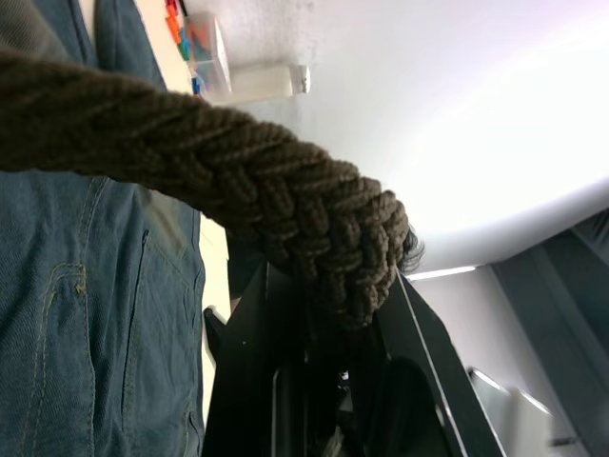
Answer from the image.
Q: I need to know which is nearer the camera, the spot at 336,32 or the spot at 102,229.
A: spot at 102,229
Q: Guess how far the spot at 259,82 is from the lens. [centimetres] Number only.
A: 83.0
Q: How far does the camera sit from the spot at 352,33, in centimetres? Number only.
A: 80.1
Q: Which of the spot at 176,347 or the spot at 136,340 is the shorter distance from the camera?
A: spot at 136,340
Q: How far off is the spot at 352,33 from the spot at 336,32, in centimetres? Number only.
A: 3.6
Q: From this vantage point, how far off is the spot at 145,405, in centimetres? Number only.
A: 24.8
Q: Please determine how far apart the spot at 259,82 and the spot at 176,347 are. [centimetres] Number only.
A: 66.2
